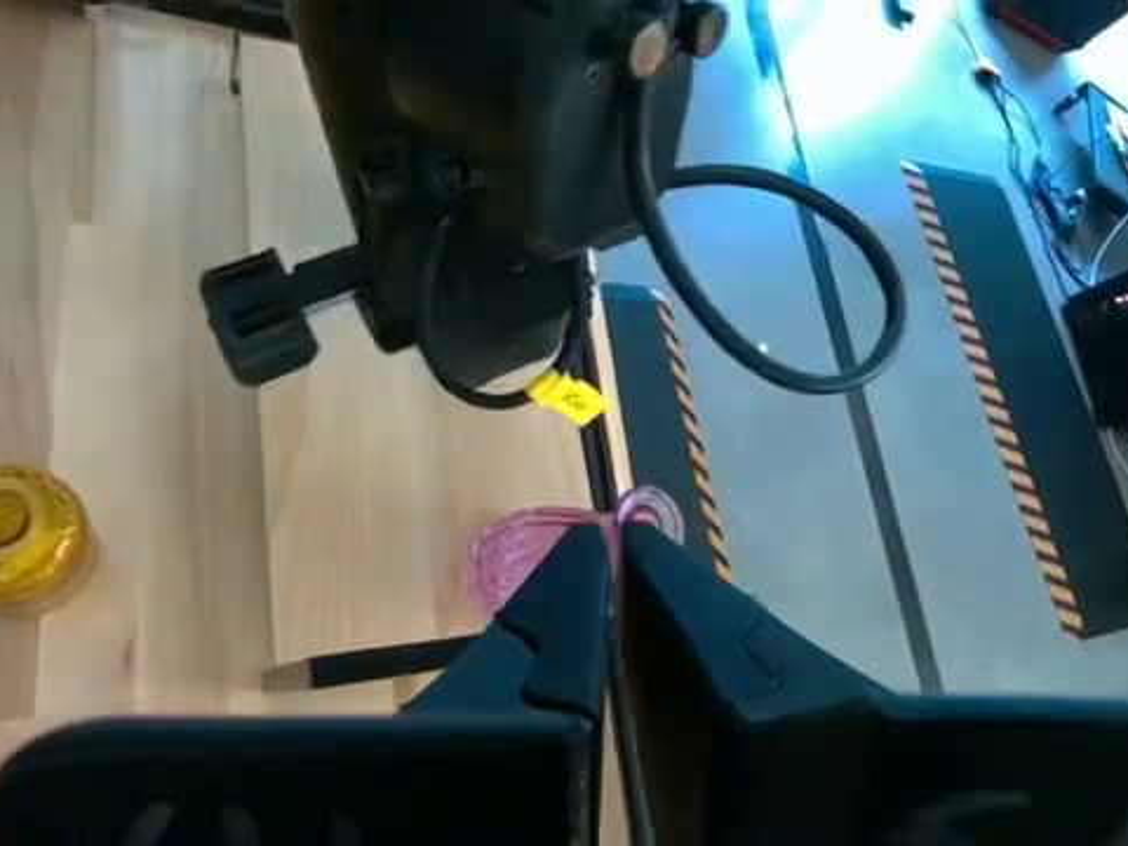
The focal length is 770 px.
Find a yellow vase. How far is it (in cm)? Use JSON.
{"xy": [3, 529], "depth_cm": 30.8}
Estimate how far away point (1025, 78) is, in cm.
293.6
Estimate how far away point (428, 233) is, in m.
0.265
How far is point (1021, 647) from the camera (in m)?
1.908
